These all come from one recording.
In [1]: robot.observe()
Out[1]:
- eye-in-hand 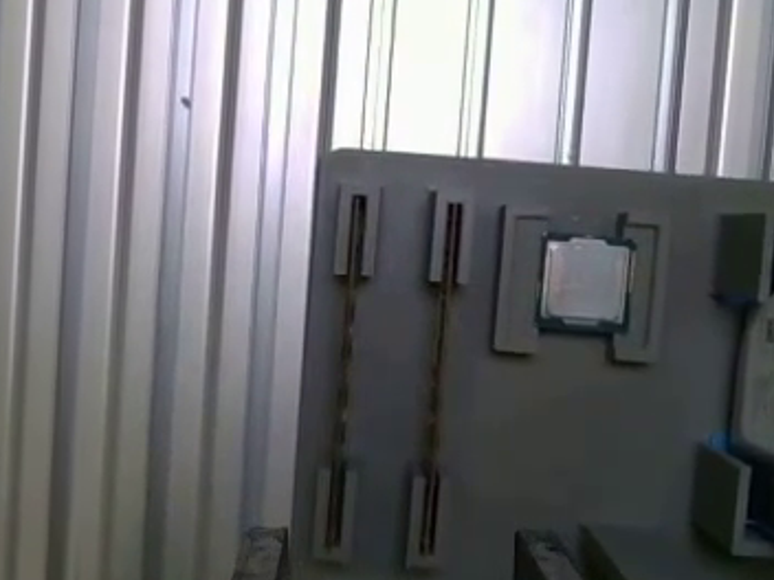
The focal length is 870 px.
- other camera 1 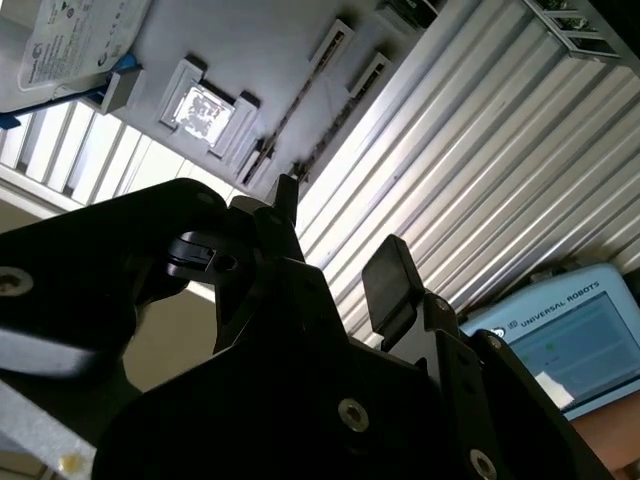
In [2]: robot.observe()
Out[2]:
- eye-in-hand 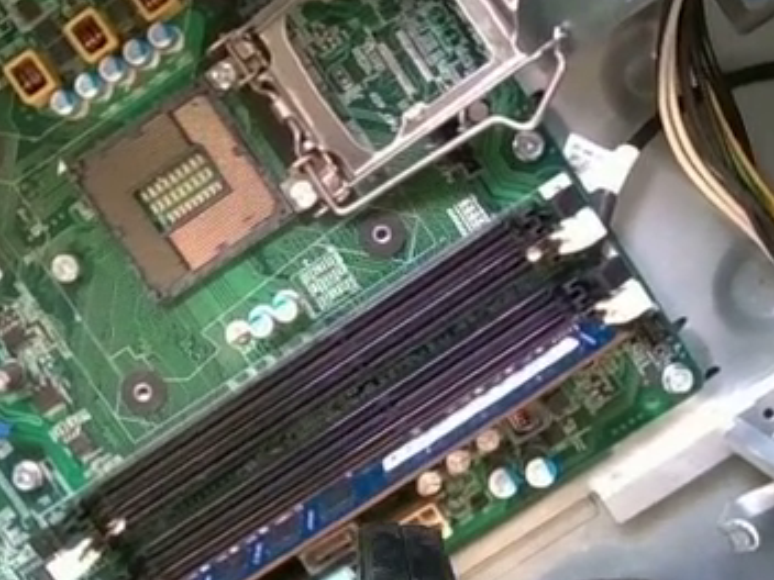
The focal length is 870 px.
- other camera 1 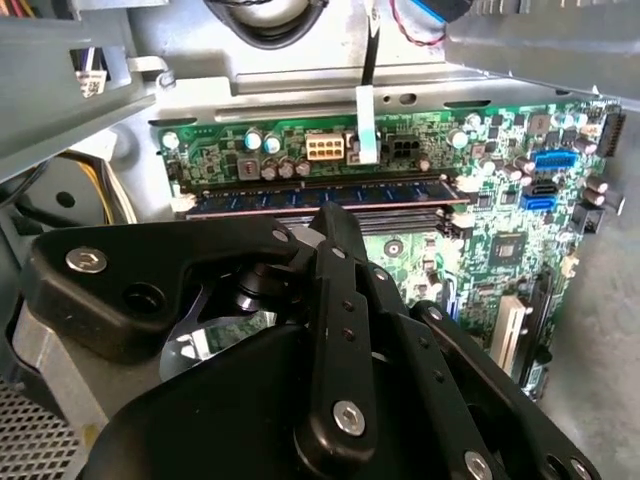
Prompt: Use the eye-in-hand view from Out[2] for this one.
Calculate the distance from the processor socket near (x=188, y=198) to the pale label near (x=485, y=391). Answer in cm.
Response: 8.9 centimeters

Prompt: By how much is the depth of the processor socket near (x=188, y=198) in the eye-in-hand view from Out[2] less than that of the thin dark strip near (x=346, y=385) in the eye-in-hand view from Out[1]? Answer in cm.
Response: 12.1 centimeters

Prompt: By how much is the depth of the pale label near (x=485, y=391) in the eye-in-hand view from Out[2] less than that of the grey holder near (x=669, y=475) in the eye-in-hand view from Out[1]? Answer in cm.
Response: 13.7 centimeters

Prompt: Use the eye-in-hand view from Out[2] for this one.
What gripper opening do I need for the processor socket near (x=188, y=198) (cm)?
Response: 4.0 centimeters

